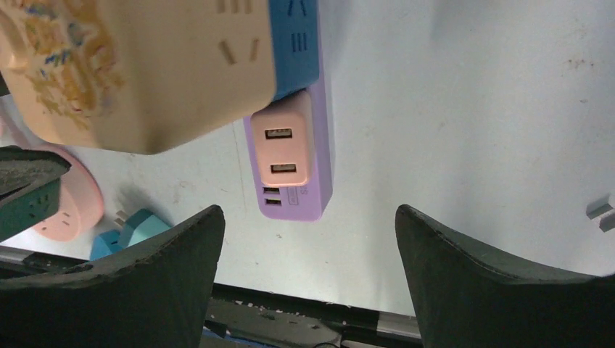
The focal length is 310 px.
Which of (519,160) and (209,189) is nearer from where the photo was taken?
(519,160)

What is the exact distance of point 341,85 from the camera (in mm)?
206

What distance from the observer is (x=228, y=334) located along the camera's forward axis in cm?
36.1

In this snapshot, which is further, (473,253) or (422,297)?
(422,297)

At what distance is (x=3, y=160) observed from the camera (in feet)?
0.40

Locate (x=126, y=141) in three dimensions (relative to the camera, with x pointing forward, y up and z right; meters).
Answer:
(0.079, 0.008, -0.047)

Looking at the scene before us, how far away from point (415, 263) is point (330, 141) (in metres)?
0.12

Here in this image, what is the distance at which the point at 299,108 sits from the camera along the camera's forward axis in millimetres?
153

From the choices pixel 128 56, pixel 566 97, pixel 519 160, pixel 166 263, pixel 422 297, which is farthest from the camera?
pixel 519 160

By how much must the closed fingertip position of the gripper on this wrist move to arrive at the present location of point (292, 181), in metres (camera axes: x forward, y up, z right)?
(0.013, 0.014, -0.008)

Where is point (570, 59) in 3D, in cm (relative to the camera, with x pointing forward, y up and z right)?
(16.6, 6.2, 14.0)

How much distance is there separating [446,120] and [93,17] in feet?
0.61

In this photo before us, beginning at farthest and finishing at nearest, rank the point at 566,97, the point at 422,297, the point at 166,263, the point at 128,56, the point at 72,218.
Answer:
the point at 72,218 > the point at 566,97 > the point at 422,297 > the point at 166,263 > the point at 128,56

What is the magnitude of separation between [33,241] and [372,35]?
48.6 centimetres

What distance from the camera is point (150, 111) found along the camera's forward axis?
7.6 cm

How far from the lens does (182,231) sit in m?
0.11

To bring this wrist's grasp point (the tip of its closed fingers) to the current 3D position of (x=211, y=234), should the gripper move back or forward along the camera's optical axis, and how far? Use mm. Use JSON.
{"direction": "back", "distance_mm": 18}

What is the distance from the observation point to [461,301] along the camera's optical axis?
0.272 feet

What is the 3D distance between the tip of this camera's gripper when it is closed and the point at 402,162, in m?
0.10

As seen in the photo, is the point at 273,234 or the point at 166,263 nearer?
the point at 166,263

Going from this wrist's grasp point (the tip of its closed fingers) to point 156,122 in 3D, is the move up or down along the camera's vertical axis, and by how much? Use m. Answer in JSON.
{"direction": "up", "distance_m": 0.031}

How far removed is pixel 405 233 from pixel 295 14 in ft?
0.35

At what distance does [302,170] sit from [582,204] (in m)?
0.18

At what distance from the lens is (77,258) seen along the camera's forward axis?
0.40 meters

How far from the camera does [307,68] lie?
15.9 centimetres

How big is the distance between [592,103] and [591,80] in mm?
13

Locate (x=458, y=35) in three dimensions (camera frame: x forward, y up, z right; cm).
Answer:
(17.6, 7.9, 8.4)
